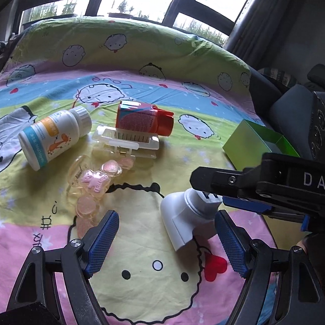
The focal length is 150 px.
(1) Report the depth value at the cartoon bedsheet seen at column 144, row 250.
1) 20.4 centimetres
2) 12.7 centimetres
3) 32.6 centimetres
4) 8.0 centimetres
Solution: 2
(2) Report the depth value at the orange-capped bottle seen at column 144, row 120.
1) 32.4 centimetres
2) 20.1 centimetres
Solution: 2
(3) Report the depth value at the point at column 127, row 271.
1) 16.5 centimetres
2) 7.0 centimetres
3) 10.7 centimetres
Solution: 3
(4) Report the depth value at the open green box seen at column 257, row 142.
1) 9.8 centimetres
2) 20.5 centimetres
Solution: 2
(5) Report the depth value at the point at column 205, row 277.
1) 8.1 centimetres
2) 11.8 centimetres
Solution: 2
(6) Report the depth value at the white pill bottle seen at column 54, row 137.
1) 25.5 centimetres
2) 13.9 centimetres
Solution: 2
(7) Depth difference? the point at column 95, row 118 vs. the point at column 39, row 212.
1) 5.6 centimetres
2) 11.5 centimetres
Solution: 2
(8) How much farther from the viewer is the point at column 134, row 94 than the point at column 48, row 102?
1) 6.2 centimetres
2) 9.3 centimetres
Solution: 2
